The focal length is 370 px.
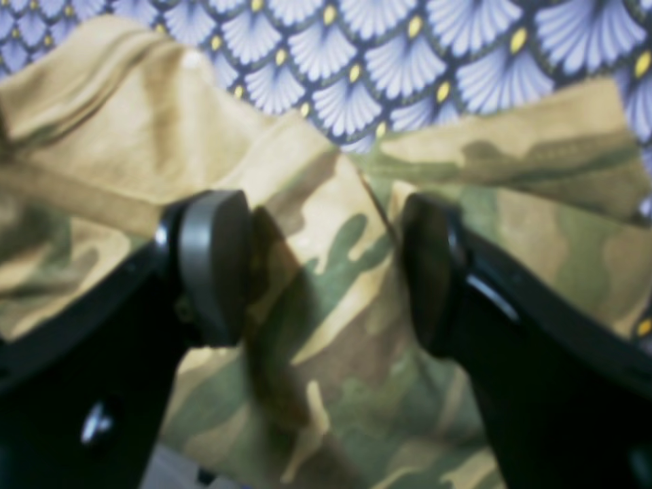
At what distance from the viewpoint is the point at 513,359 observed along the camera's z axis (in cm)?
7.1

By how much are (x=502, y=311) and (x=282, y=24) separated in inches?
6.07

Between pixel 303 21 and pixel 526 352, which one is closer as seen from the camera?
pixel 526 352

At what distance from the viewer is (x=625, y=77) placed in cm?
12.3

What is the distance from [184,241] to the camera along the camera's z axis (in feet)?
0.273

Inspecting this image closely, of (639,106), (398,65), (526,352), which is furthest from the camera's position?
(398,65)

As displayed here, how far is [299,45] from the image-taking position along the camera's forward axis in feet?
0.538

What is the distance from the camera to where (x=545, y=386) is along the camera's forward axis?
6.4 centimetres

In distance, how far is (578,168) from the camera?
0.112 m

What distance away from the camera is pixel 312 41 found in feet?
0.530

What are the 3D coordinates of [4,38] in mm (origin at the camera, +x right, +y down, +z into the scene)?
(-221, -142, 252)

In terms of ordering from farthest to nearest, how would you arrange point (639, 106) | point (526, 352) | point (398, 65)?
point (398, 65)
point (639, 106)
point (526, 352)

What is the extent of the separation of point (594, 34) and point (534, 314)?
115 mm

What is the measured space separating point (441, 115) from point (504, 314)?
0.100 m

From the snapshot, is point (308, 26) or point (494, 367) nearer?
point (494, 367)

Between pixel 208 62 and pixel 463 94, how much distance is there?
118mm

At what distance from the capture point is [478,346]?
81 mm

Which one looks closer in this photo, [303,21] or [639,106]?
[639,106]

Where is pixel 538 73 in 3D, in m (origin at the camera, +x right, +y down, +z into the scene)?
(0.076, -0.061, 0.132)

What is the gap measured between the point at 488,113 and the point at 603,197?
4.9 cm

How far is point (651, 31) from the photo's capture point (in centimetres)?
11.8

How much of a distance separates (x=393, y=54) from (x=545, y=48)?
0.177 ft

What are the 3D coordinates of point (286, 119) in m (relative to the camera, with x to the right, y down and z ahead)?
(-0.017, -0.055, 0.163)
